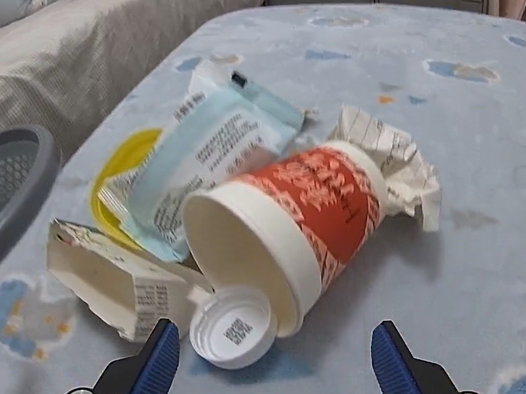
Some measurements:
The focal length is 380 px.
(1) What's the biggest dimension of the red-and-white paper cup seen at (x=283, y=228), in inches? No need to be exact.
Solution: 3
